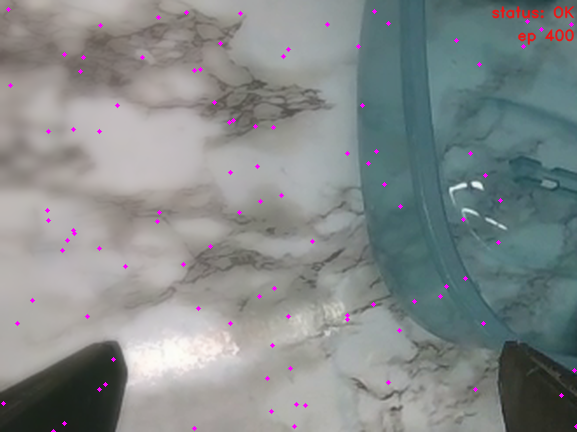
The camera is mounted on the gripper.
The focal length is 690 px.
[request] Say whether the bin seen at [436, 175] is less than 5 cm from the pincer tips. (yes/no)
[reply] No
